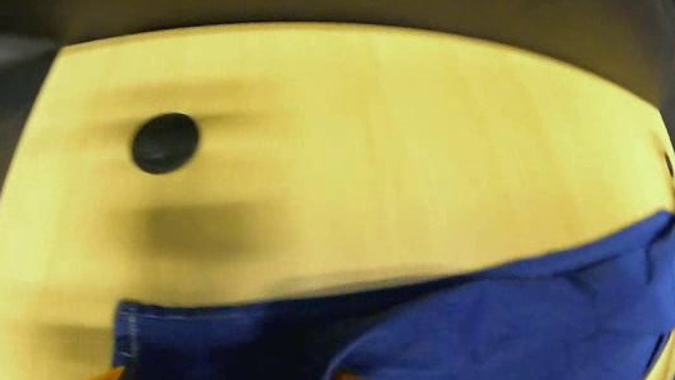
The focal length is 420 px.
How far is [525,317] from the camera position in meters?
0.159

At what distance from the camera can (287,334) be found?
148mm

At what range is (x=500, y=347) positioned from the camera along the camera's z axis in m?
0.153

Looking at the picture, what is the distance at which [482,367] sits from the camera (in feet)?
0.488

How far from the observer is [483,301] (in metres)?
0.154

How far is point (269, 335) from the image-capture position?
14.6 centimetres

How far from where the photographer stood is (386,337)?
0.138m
